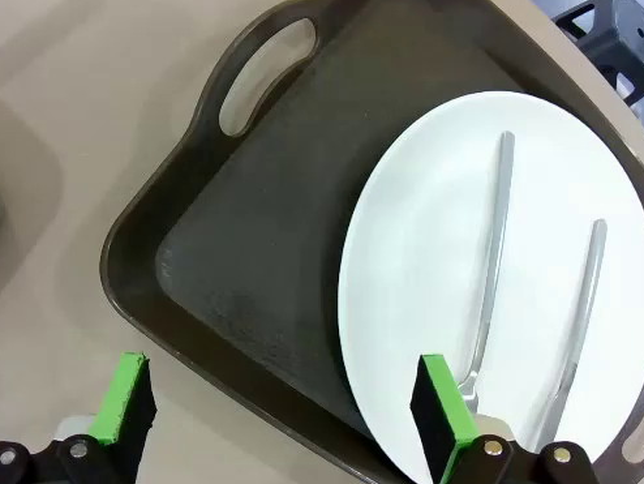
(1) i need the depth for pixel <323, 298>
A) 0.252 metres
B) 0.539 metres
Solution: A
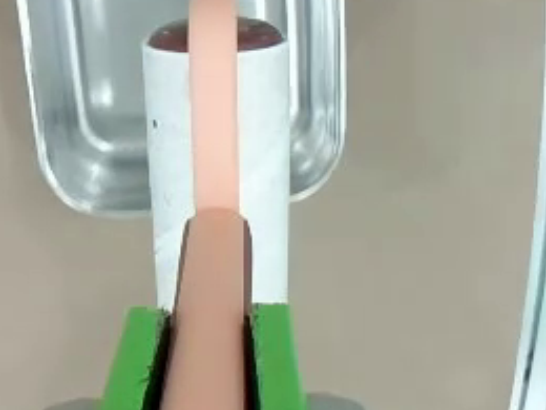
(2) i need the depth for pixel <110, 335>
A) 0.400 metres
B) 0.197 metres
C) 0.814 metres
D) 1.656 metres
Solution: A
